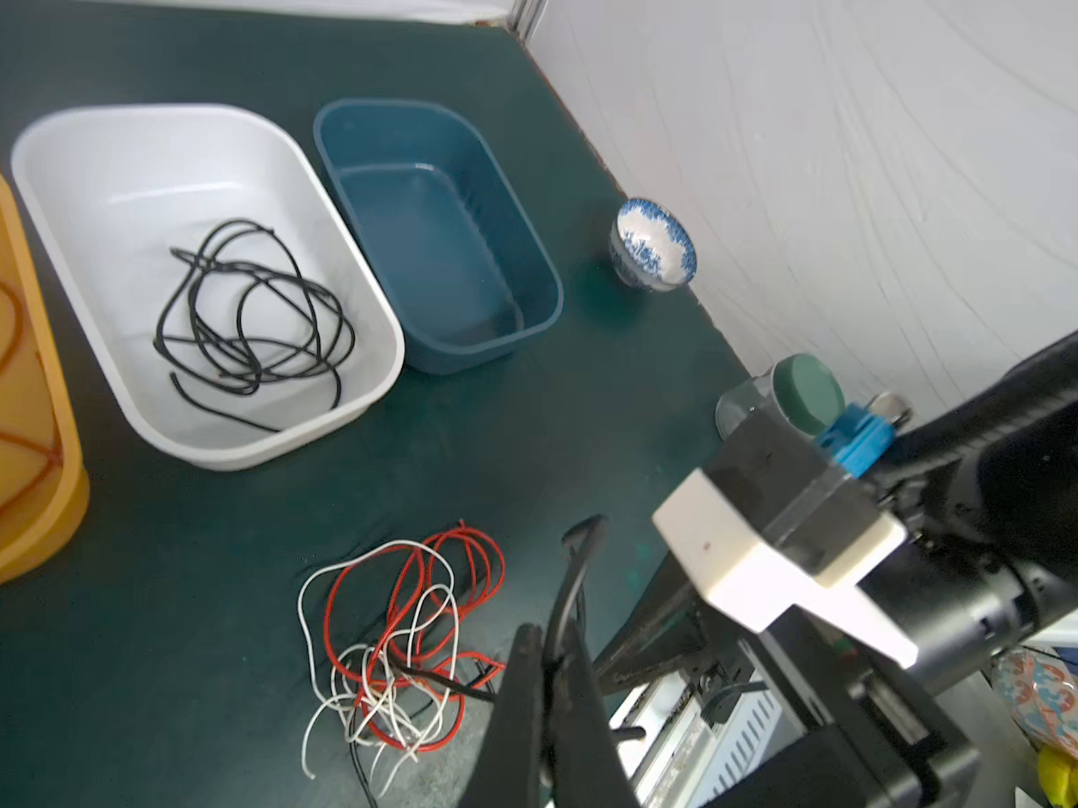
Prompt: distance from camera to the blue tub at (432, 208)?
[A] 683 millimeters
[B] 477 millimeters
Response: [B]

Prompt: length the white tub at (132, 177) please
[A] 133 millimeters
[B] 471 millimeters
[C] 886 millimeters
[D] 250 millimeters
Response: [D]

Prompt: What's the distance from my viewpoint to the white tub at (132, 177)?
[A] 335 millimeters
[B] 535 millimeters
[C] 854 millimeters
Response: [A]

